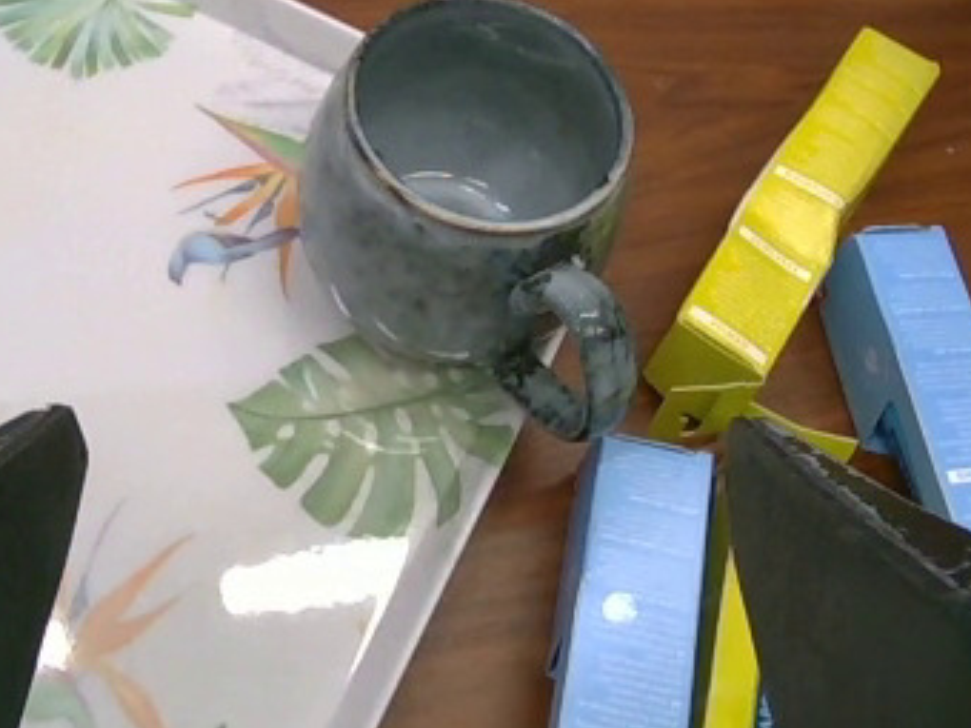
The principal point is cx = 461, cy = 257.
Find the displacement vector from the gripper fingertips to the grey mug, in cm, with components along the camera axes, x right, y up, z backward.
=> [1.2, 6.4, -21.2]
